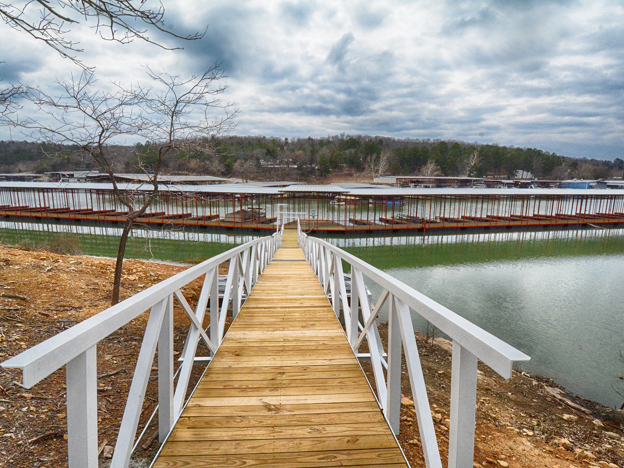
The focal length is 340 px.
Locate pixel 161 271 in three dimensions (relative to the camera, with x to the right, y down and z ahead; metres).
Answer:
(-4.97, 1.22, 11.14)

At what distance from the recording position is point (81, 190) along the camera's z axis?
33.1 m

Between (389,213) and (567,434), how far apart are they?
41290mm

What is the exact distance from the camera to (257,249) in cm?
683

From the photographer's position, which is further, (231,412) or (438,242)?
(438,242)

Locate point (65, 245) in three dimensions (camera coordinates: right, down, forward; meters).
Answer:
(-11.78, 0.56, 16.02)

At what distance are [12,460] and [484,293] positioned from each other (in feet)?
47.4

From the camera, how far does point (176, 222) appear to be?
27573 mm

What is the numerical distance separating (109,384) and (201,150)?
3.94 m

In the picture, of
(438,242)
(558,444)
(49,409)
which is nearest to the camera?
(49,409)

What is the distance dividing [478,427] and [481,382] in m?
2.45

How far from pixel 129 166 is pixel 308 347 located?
7.01 meters

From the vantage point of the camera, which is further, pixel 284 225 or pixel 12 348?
pixel 284 225

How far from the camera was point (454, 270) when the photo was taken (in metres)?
17.6

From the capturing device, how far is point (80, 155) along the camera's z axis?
262 inches

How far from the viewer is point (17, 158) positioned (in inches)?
784

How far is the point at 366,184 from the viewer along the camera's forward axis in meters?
54.6

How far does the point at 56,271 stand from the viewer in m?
7.54

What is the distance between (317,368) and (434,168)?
8278 cm

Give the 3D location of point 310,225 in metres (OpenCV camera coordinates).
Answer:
(-0.12, -0.75, 28.57)

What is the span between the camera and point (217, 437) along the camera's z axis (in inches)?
82.1

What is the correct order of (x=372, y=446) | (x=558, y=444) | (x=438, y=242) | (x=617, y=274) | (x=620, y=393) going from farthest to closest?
(x=438, y=242) > (x=617, y=274) > (x=620, y=393) > (x=558, y=444) > (x=372, y=446)
